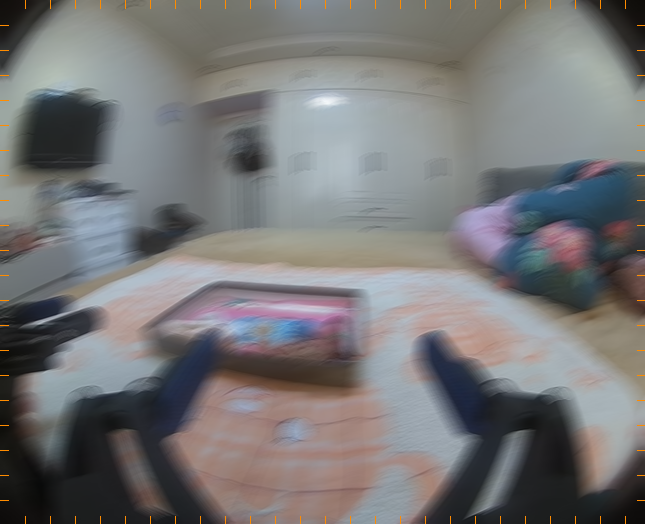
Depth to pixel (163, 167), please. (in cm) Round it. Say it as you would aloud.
two hundred ten centimetres
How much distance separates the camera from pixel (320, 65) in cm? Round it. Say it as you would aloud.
two hundred twenty-nine centimetres
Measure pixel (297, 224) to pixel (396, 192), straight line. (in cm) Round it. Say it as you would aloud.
one hundred nineteen centimetres
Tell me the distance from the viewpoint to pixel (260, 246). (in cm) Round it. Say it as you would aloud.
one hundred thirteen centimetres
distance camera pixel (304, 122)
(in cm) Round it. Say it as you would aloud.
two hundred fifty-one centimetres
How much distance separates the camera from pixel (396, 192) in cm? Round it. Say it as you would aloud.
two hundred sixty-three centimetres
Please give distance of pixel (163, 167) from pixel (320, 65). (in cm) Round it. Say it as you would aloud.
two hundred eighteen centimetres
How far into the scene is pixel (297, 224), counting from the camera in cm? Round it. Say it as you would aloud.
two hundred eighty-one centimetres
